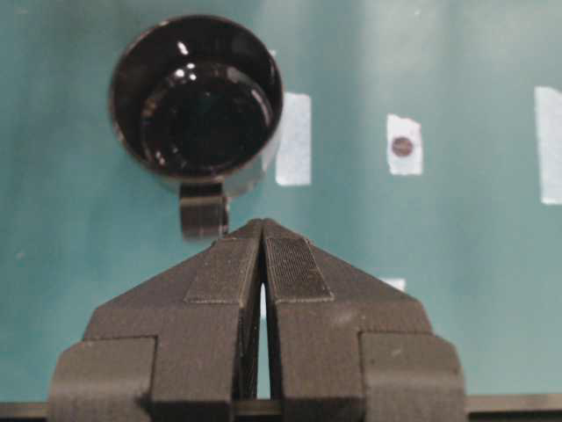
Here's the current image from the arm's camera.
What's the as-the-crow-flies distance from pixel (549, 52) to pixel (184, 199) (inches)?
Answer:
8.6 inches
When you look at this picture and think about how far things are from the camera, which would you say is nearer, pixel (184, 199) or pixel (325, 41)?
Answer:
Pixel (184, 199)
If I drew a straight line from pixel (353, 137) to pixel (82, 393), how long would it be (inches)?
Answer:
9.4 inches
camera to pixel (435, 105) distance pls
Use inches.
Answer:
11.7 inches
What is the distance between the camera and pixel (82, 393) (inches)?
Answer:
2.8 inches
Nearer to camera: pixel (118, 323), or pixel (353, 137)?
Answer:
Pixel (118, 323)
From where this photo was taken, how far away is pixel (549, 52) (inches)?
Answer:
11.9 inches
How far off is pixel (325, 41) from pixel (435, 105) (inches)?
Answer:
2.7 inches
